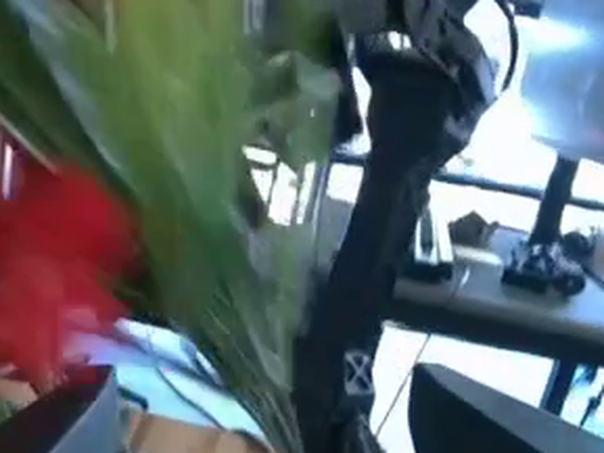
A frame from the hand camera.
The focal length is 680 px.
> Give me the depth of the spot at <377, 5>. In inches, please. Format: JSON
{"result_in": 17}
> Let me know the depth of the spot at <444, 339>. In inches, please. Format: JSON
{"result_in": 35}
> At what distance from the camera does the spot at <347, 437> appear? In inches, please. Format: JSON
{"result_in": 20}
> Is the spot at <582, 53> farther from the camera than the spot at <473, 299>, or is it the other way around? Format: JSON
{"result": "spot at <582, 53>"}
> How far into the scene is the spot at <465, 249>, counting from the camera? In inches, please. Format: JSON
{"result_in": 45}
> Can you estimate how far the spot at <444, 339> is from the spot at <465, 249>? In inches, please. Format: JSON
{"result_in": 12}
> Under 12in from the camera, the spot at <312, 372>? Format: JSON
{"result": false}
